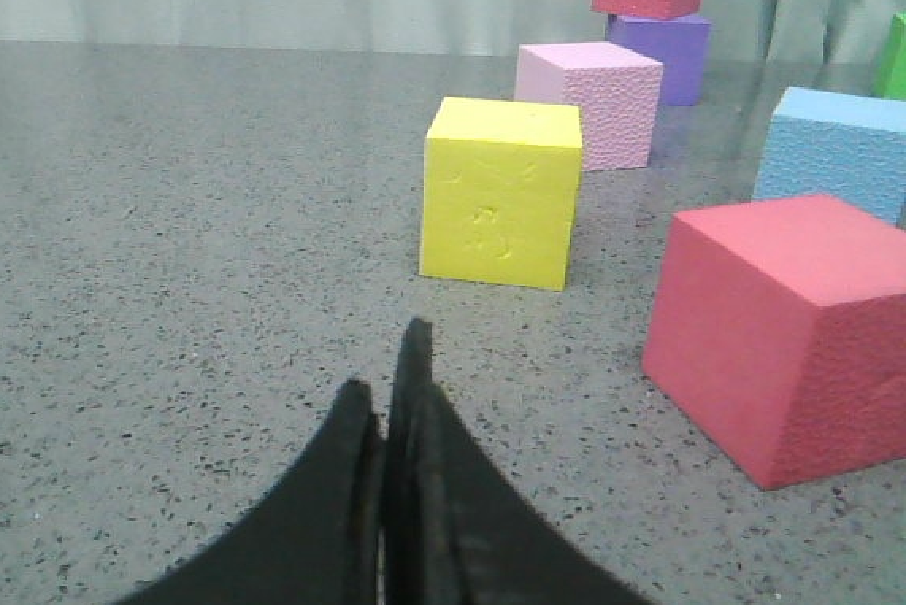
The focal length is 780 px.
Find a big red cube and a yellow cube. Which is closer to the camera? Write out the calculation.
Big red cube: pixel (790, 332), depth ≈ 20.2 cm
Yellow cube: pixel (502, 191), depth ≈ 30.4 cm
Comparison: 20.2 < 30.4
Answer: big red cube
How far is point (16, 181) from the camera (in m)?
0.41
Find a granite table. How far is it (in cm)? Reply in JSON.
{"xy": [130, 234], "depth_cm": 35.9}
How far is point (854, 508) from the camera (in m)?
0.21
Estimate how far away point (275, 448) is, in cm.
22.8
